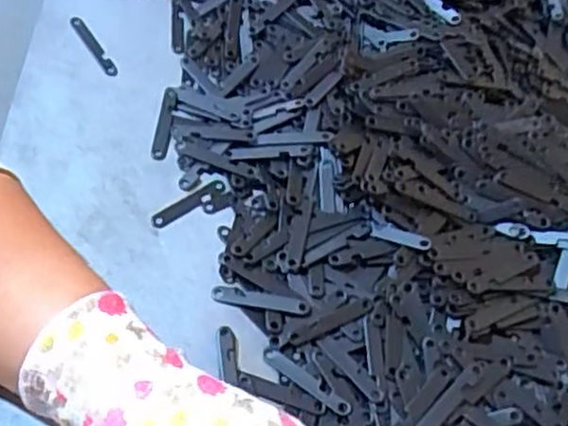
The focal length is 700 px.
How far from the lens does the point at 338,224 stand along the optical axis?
1.354 feet

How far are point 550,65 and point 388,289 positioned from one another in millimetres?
229

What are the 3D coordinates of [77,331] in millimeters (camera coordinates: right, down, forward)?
(-77, 44, 253)

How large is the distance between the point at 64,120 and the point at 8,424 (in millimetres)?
179

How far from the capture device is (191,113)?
0.434 metres

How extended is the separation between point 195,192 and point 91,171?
0.062 metres

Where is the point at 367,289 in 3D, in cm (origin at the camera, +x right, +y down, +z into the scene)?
(4.4, 4.2, 39.6)

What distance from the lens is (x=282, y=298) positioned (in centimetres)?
38.2

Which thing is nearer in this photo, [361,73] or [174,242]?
[174,242]

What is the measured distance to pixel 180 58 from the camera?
18.04 inches

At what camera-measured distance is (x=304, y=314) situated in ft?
1.248

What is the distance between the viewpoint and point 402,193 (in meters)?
0.421

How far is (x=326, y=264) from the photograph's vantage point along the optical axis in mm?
398

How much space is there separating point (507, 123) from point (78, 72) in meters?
0.272

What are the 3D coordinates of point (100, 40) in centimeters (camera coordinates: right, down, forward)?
(-12.0, -11.3, 44.6)

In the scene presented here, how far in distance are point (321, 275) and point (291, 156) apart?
0.076 meters

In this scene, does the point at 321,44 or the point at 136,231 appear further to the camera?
the point at 321,44

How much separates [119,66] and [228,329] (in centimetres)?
18.6

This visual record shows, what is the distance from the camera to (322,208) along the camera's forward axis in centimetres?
41.8

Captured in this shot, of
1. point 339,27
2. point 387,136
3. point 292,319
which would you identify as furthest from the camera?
point 339,27

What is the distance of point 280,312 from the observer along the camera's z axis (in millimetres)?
378

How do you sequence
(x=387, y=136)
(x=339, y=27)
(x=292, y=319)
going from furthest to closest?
(x=339, y=27), (x=387, y=136), (x=292, y=319)

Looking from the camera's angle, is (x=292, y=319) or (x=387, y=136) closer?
(x=292, y=319)
